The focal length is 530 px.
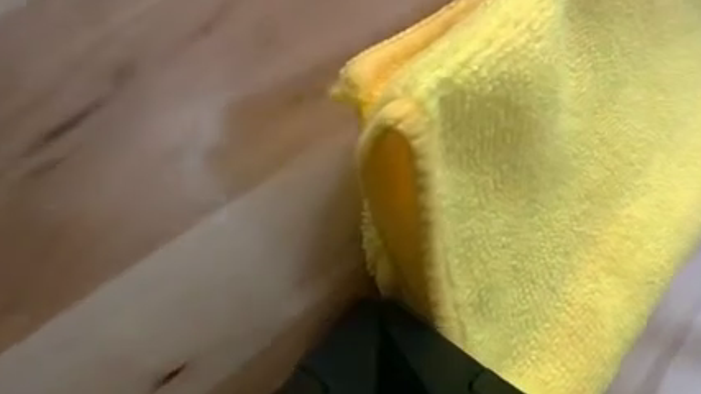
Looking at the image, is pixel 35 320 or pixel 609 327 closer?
pixel 35 320

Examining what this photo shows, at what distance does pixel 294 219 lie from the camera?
9.5 cm

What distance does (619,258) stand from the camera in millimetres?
133

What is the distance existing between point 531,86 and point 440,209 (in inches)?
1.27

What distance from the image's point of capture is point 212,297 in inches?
3.38

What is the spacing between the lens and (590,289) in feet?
0.41

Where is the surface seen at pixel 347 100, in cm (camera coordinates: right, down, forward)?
(-0.1, -1.7, 9.8)

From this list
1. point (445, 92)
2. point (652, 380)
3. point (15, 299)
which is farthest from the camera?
point (652, 380)

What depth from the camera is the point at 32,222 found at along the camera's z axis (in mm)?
70

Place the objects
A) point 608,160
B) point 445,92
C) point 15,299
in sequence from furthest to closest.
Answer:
point 608,160, point 445,92, point 15,299

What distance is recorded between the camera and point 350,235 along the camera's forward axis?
0.334 ft

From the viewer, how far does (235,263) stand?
0.09 metres

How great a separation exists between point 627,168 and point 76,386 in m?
0.13

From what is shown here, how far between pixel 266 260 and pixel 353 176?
0.02m

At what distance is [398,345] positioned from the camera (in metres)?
0.08

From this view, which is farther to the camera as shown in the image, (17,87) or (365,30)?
(365,30)

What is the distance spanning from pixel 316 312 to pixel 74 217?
1.75 inches

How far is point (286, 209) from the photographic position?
94 millimetres

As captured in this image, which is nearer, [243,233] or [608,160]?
[243,233]

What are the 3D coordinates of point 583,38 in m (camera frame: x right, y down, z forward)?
(0.050, -0.034, 0.118)

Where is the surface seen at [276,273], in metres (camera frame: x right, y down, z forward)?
(-0.013, 0.014, 0.093)

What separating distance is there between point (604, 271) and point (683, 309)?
0.261ft

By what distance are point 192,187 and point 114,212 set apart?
0.01 metres
